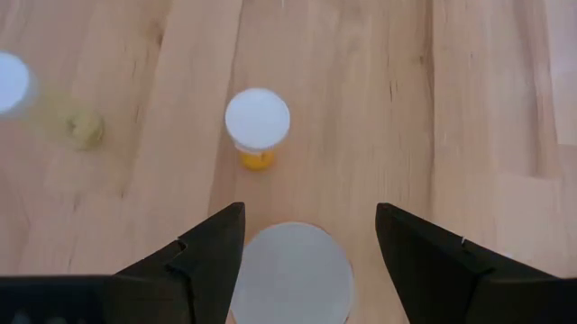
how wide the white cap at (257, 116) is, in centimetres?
2.6
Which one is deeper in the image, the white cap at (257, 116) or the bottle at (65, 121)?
bottle
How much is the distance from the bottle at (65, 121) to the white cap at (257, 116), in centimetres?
10.7
